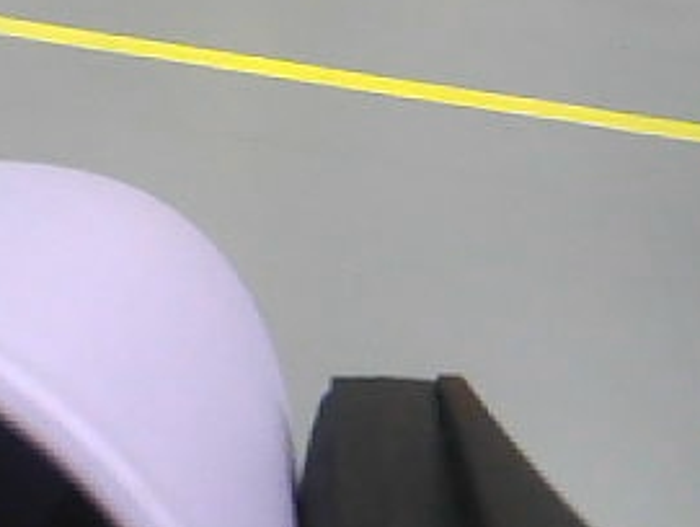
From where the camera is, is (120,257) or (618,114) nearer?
(120,257)

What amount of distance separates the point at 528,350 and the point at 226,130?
24.53 inches

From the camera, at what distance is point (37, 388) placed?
0.087m

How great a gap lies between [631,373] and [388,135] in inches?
22.92

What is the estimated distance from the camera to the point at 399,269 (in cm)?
186.3

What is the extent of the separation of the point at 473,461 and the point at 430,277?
1757 mm

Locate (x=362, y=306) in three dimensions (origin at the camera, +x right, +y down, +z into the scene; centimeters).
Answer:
(1.7, 5.8, 179.9)

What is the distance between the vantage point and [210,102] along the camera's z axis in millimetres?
2119

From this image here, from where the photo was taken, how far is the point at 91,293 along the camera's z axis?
106 mm

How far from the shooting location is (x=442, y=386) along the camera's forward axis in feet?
0.417

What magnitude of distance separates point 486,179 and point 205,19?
0.633m

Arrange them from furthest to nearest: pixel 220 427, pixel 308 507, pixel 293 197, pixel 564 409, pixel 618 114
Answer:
1. pixel 618 114
2. pixel 293 197
3. pixel 564 409
4. pixel 308 507
5. pixel 220 427

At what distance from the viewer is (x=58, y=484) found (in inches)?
7.44

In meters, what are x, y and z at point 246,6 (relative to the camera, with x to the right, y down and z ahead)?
(-0.195, -0.486, 2.370)

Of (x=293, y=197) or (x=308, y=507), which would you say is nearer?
(x=308, y=507)

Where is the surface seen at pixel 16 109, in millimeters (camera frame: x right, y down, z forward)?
(-541, -249, 2033)

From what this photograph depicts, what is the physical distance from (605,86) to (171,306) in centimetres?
227.3

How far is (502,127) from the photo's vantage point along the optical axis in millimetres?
2172

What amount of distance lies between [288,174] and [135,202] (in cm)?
185.6

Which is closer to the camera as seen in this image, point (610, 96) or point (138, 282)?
point (138, 282)

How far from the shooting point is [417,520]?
95 mm

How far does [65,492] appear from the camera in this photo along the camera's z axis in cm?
18.8

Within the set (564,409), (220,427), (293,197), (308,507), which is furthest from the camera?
(293,197)
